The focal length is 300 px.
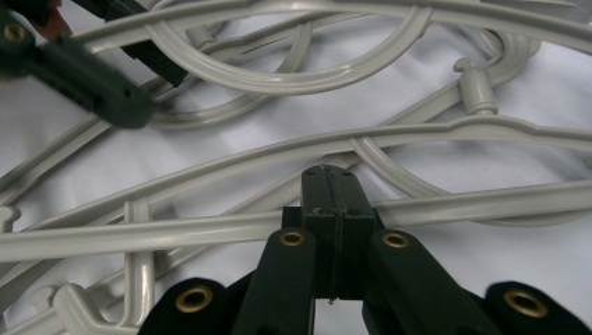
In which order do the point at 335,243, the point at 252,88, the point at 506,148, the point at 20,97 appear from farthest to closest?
1. the point at 20,97
2. the point at 506,148
3. the point at 252,88
4. the point at 335,243

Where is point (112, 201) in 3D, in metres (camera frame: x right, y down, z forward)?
(-0.078, 0.015, 0.128)

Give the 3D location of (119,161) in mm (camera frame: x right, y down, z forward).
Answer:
(-94, -3, 161)

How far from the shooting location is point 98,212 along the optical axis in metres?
0.129

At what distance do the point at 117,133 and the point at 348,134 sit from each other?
12.8 centimetres

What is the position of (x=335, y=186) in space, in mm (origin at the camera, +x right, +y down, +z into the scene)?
(12, 6, 91)

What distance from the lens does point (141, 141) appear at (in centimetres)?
16.7

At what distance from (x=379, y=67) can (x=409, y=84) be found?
6.4 cm

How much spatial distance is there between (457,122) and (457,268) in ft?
0.213

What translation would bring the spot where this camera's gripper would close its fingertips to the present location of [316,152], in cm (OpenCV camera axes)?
(0.1, -1.3, 2.7)

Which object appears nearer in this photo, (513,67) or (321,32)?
(513,67)

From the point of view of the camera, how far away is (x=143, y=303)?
116 millimetres

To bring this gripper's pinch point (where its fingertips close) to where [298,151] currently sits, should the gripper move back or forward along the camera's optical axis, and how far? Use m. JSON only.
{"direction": "forward", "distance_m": 0.027}

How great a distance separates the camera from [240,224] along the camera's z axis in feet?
0.296

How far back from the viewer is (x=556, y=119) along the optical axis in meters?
0.162

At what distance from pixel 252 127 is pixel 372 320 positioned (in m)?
0.122

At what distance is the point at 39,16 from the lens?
0.139m

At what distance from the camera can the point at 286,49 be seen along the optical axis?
0.192 meters

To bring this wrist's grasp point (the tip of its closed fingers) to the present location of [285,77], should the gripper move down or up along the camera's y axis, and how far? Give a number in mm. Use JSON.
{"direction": "up", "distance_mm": 42}

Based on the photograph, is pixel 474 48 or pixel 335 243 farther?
pixel 474 48

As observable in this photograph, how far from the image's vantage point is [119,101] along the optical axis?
0.125 m

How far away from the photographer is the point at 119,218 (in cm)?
13.2

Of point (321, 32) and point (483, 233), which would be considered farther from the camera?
point (321, 32)

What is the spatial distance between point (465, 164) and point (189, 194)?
139mm

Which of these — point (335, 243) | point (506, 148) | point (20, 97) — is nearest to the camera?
point (335, 243)

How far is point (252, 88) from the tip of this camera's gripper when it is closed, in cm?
4.7

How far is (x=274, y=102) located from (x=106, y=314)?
0.129 m
